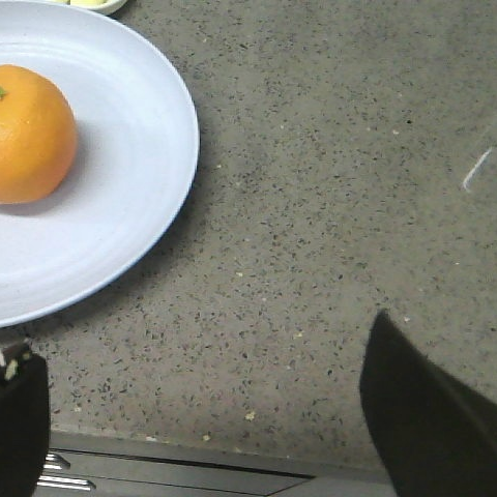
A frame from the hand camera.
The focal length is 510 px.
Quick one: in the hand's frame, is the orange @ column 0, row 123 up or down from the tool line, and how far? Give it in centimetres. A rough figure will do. Move the gripper 4 cm up.
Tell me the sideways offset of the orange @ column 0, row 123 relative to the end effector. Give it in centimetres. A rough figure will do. Best guess: 9 cm left.
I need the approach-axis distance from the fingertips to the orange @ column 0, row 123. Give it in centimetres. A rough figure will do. Around 14 cm forward.
